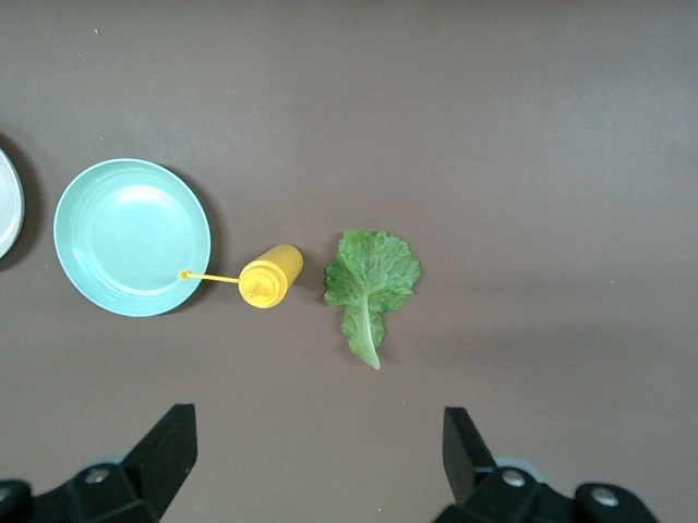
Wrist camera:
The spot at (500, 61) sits 50.1cm from the camera.
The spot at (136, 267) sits 54.8cm from the camera.
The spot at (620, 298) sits 54.5cm from the camera.
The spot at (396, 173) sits 52.6cm from the camera.
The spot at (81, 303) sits 56.5cm from the camera.
